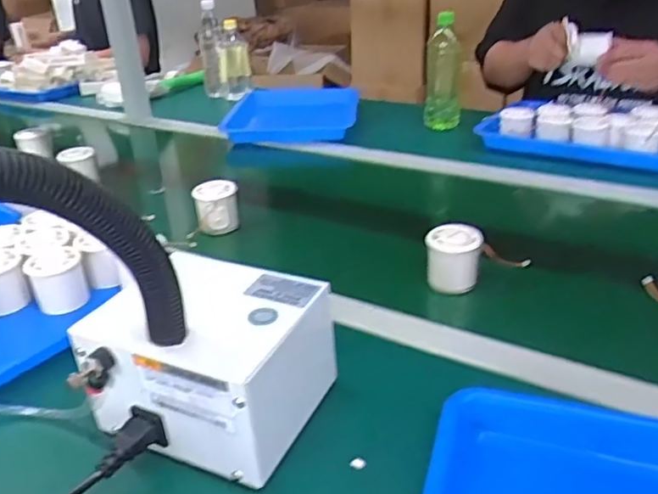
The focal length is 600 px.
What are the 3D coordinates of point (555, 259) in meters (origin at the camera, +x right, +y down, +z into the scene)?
(0.289, 0.016, 0.767)

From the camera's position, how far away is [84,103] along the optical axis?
5.212 ft

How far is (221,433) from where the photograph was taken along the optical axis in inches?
16.83

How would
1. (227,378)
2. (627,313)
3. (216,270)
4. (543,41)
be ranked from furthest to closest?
(543,41) > (627,313) > (216,270) > (227,378)

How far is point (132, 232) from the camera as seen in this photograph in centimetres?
37.5

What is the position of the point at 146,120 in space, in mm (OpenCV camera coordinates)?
(-406, -279, 1335)

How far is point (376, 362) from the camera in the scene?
0.56 m

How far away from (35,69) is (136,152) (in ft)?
1.49

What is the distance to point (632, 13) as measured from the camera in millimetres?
1104

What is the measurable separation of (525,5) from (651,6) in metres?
0.32

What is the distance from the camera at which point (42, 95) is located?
152.3 cm

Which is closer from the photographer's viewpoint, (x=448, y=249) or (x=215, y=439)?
(x=215, y=439)

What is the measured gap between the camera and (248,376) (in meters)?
0.40

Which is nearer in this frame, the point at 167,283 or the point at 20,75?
the point at 167,283

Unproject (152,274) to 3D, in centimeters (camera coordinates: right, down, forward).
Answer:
(-11.7, 1.8, 39.8)

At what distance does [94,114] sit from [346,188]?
2.003 feet

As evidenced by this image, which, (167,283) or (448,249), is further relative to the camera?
(448,249)

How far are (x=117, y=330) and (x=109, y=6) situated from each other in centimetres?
98.8

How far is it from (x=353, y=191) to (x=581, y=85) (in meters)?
0.54

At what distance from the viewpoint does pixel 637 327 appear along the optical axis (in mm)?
581

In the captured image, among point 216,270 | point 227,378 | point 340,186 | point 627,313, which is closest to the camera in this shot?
point 227,378

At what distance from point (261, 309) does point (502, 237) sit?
1.576ft

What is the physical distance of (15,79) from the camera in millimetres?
1582
